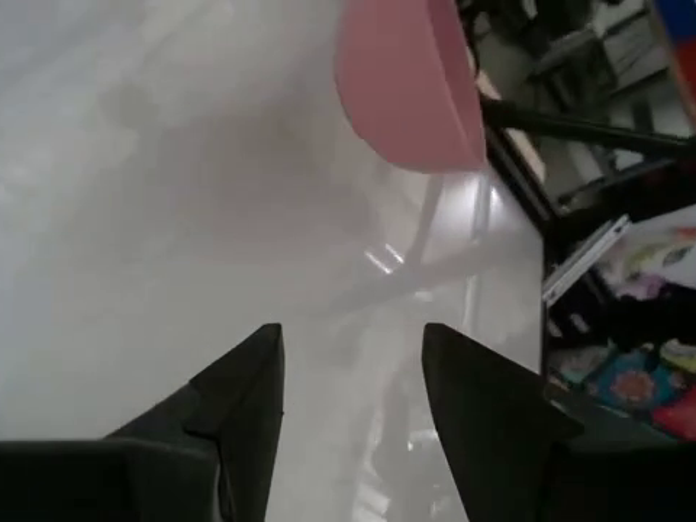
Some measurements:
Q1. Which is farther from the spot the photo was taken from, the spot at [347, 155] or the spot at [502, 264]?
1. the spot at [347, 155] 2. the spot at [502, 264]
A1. 2.

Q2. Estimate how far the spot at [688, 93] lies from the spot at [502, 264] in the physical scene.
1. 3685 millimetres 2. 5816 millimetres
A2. 1.

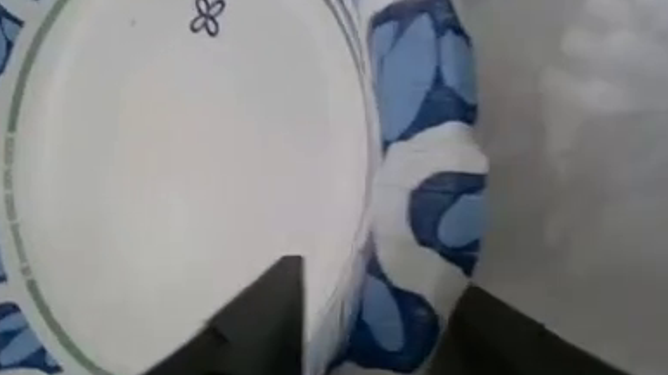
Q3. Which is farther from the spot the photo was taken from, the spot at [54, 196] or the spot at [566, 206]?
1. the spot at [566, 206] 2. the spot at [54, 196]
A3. 2.

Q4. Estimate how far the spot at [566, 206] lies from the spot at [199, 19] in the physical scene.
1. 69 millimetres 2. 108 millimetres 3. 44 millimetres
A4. 2.

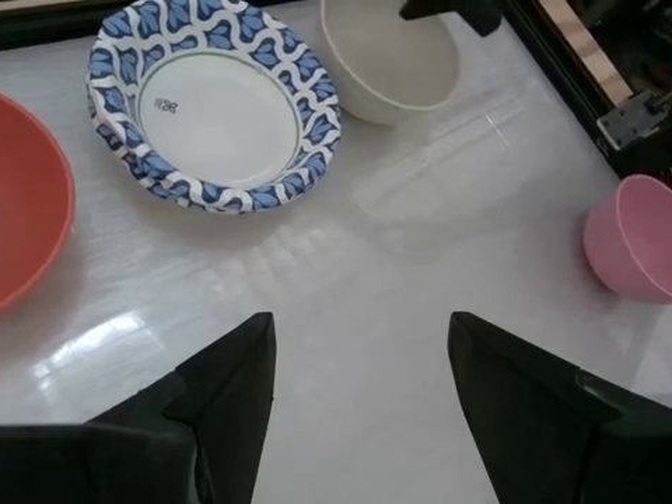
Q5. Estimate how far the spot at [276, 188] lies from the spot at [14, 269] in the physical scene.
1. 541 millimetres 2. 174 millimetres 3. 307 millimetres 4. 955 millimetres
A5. 2.

